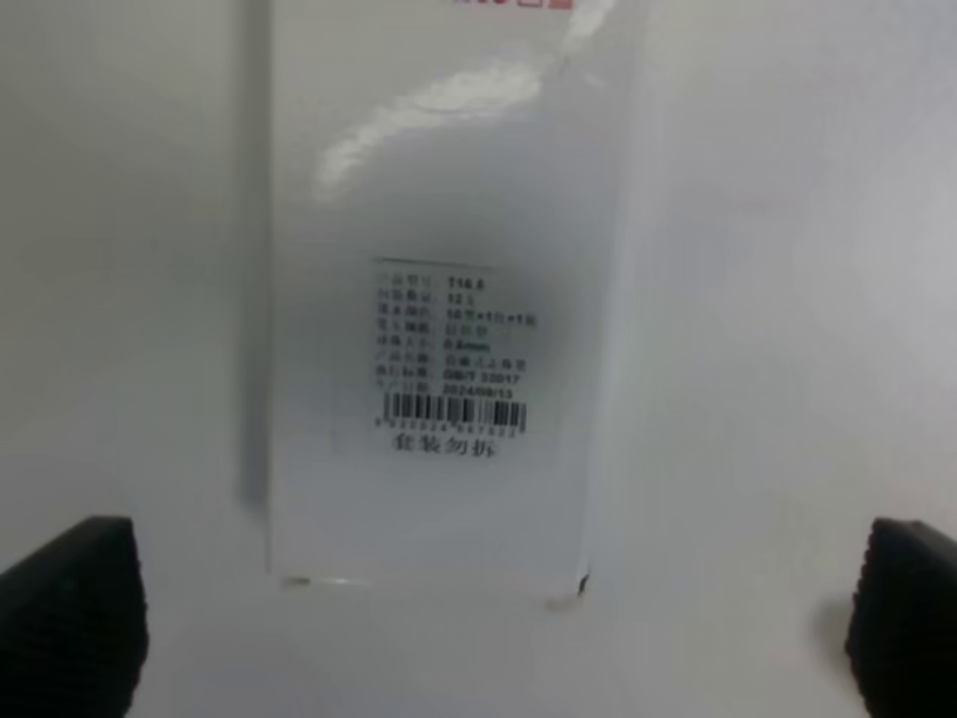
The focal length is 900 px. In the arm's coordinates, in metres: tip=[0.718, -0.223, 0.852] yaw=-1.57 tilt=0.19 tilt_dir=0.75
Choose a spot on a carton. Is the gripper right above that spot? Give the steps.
Carton: at (450, 329)
Going straight down, the gripper lands at: (543, 415)
Error right in the picture ≈ -0.020 m
Error up in the picture ≈ 0.019 m
Picture right, in the arm's axes = (cos(yaw), sin(yaw)) = (cos(-1.57), sin(-1.57)) = (0.001, -1.000)
Picture up, in the arm's axes = (-sin(yaw), cos(yaw)) = (1.000, 0.001)
Move = error right · picture right + error up · picture up = -0.020 · (0.001, -1.000) + 0.019 · (1.000, 0.001) = (0.019, 0.020) m
New position = tip + move = (0.718, -0.223) + (0.019, 0.020) = (0.737, -0.203) m
Length of the move = √(0.019² + 0.020²) = 0.028 m
Lined up (within 0.02 m)? 0.028 ≥ 0.02, so no
